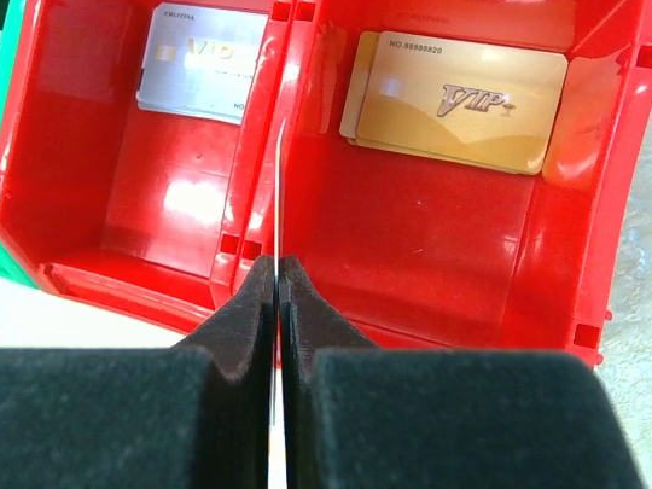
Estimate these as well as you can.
From the end effector fingertips to the gold card near x=470, y=103 it is 13.2 cm.
